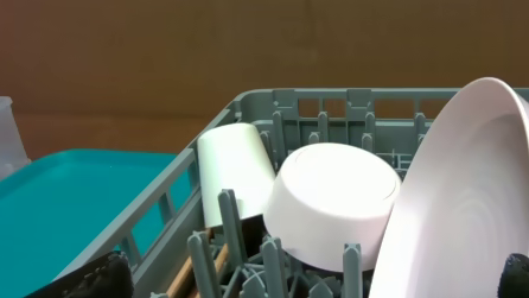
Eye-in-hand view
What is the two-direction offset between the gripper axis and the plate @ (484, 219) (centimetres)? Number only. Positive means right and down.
(9.3, 6.0)
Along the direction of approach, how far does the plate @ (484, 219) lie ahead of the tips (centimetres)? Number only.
10.1
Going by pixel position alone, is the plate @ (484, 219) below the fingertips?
no
